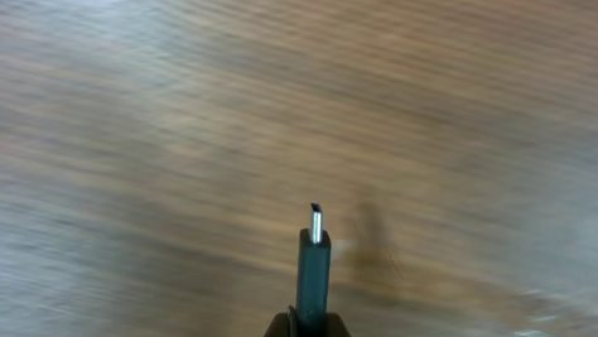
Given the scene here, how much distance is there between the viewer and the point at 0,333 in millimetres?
130

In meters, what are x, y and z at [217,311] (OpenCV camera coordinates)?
(-0.025, 0.044, 0.126)

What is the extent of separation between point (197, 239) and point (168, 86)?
44mm

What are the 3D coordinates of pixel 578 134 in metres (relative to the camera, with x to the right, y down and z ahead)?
(0.079, -0.010, 0.113)

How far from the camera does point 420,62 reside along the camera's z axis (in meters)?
0.110

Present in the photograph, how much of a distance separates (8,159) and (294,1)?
9.2cm

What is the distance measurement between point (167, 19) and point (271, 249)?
0.070 meters

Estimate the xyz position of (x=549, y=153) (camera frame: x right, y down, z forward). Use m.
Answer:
(0.071, -0.004, 0.114)

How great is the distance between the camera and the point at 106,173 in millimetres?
118

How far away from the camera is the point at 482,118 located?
0.113 meters

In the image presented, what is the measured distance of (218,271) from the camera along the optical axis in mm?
124

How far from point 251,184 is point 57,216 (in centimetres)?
5.9

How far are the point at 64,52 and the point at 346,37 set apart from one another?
0.076 m

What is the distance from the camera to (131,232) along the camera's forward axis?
0.400 ft

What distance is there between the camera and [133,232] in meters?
0.122

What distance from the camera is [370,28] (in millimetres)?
109

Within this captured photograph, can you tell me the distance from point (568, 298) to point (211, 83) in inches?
4.92

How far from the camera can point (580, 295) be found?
0.400 feet
